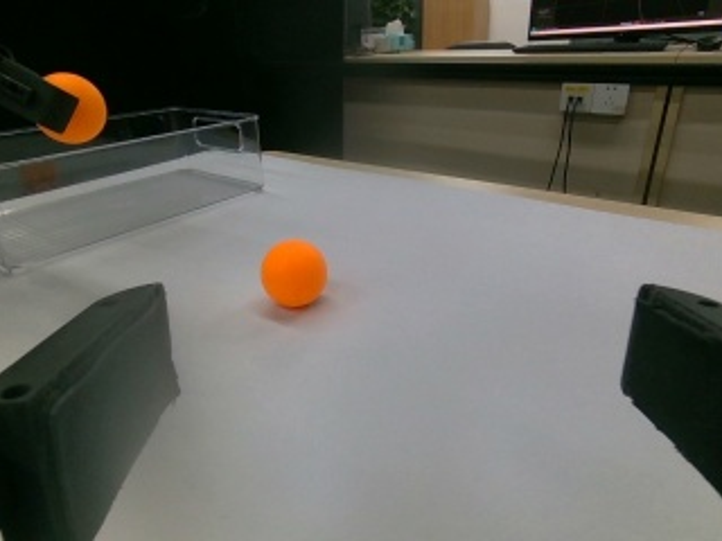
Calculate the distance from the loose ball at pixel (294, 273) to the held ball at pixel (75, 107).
5.9 inches
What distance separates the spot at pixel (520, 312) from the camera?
11.2 inches
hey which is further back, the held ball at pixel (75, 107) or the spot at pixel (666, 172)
The spot at pixel (666, 172)
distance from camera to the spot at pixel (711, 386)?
2.6 inches
